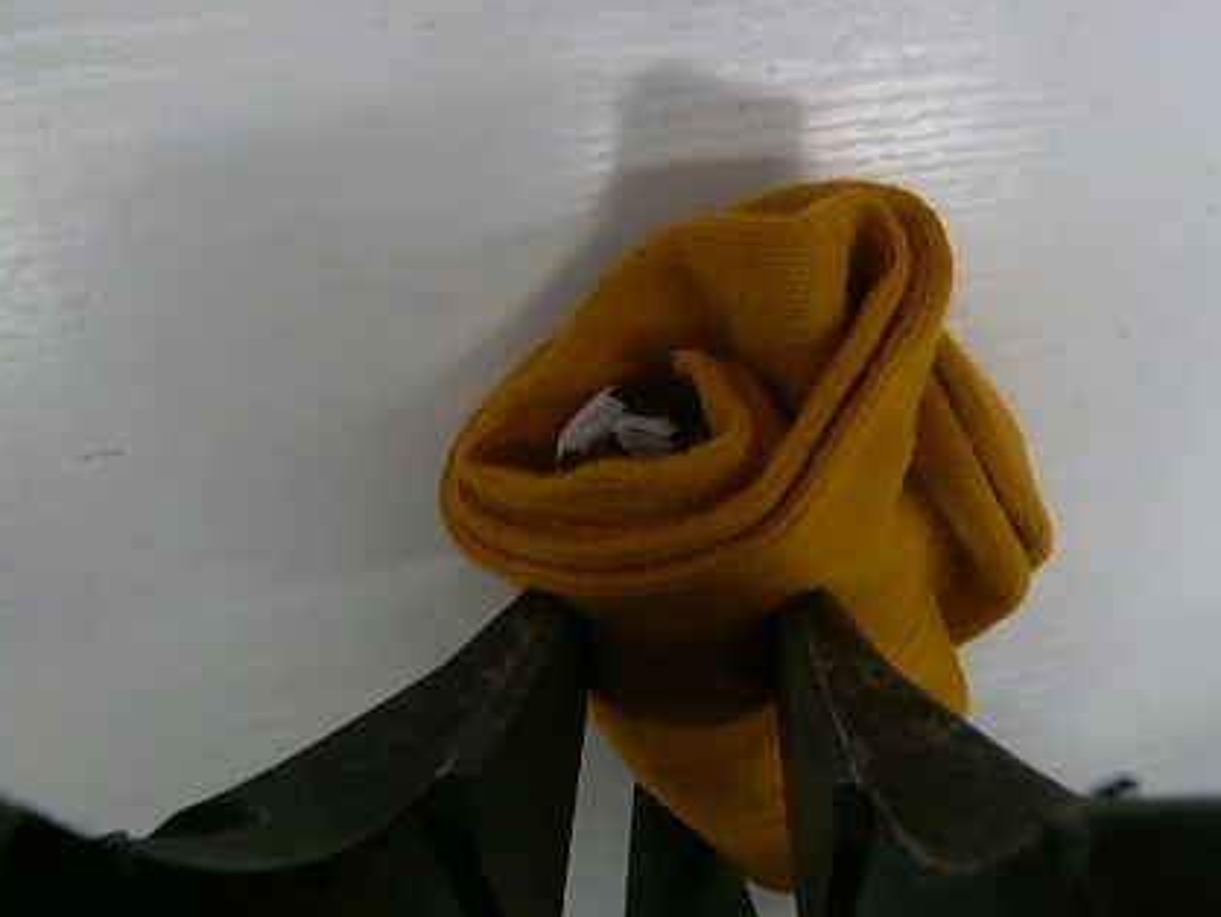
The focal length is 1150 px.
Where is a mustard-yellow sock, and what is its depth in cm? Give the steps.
Location: (863, 471)
Opposite edges: (600, 678), (945, 333)
Span in pixels = sqrt((945 - 600)^2 + (678 - 333)^2) = 488 px
Actual span ≈ 6.0 cm
Distance from the camera = focal length * actual span / span in pixels = 1150 * 6.0 / 488 = 14.1 cm
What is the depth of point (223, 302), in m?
0.132
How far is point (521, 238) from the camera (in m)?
0.139
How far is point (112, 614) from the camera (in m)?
0.149
